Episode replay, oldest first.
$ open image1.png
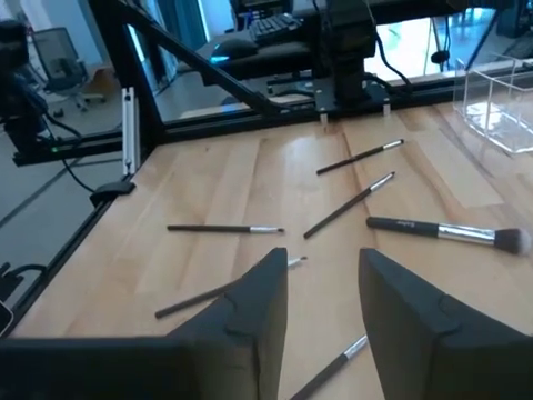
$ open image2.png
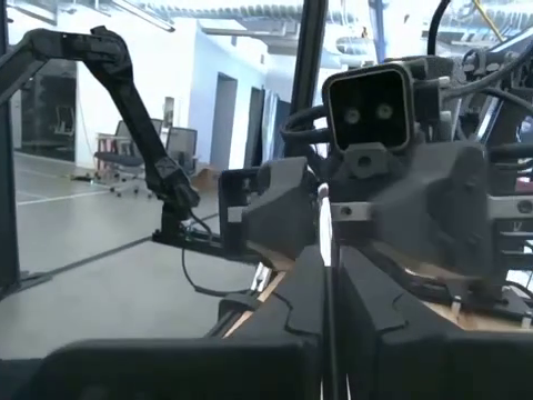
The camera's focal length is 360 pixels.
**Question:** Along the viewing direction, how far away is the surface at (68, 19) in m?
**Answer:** 4.799 metres

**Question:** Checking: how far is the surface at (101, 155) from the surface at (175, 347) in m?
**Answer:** 5.509 metres

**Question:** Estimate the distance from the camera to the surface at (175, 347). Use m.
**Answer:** 0.036 metres

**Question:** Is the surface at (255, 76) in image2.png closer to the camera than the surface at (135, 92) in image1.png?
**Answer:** no

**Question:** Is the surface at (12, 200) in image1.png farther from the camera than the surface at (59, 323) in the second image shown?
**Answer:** yes

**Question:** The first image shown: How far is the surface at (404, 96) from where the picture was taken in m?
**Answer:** 0.604 metres

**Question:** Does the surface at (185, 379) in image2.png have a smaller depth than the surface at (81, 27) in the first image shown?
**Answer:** yes

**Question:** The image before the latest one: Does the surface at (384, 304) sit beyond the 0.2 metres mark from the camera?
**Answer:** no

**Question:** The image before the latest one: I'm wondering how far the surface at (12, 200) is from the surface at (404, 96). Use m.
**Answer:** 2.892 metres

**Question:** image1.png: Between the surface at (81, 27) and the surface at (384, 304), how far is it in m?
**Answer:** 5.525 metres

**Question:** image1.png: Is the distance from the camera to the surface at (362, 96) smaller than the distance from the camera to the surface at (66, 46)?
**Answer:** yes

